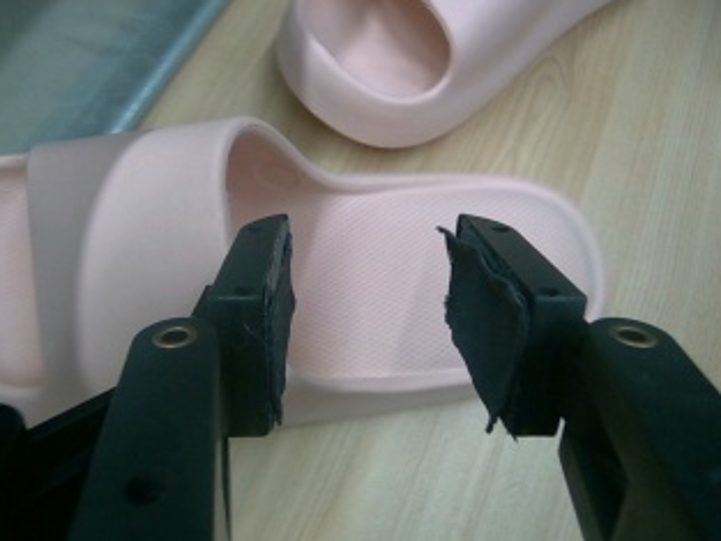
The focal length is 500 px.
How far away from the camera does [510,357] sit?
0.084m

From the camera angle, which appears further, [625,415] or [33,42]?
[33,42]

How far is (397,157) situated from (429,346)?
3.63 inches

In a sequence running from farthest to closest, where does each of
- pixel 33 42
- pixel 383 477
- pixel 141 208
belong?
pixel 33 42, pixel 383 477, pixel 141 208

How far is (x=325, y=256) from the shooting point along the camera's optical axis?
0.720ft

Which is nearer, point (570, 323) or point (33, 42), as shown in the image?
point (570, 323)

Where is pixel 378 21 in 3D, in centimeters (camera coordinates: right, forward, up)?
(0.9, 24.7, 12.3)

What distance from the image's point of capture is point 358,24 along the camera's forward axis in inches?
9.68

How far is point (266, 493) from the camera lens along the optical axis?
0.604 feet

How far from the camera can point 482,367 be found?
9.5 cm

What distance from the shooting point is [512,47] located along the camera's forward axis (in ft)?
0.756

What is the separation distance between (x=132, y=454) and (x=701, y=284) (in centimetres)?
25.7

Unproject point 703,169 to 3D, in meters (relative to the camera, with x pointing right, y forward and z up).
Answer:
(0.173, 0.259, 0.051)

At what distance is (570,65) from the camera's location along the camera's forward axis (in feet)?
0.899

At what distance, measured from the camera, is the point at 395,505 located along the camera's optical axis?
0.188m

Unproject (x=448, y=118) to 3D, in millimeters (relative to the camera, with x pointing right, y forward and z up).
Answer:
(39, 229, 69)

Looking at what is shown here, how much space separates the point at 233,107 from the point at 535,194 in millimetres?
151

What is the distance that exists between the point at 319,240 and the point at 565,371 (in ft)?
0.496

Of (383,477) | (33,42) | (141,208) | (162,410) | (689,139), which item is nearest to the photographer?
(162,410)

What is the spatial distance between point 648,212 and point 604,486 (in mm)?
212

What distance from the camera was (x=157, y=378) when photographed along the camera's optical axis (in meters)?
0.066

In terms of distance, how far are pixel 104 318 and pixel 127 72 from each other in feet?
0.526

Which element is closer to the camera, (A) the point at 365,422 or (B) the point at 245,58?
(A) the point at 365,422
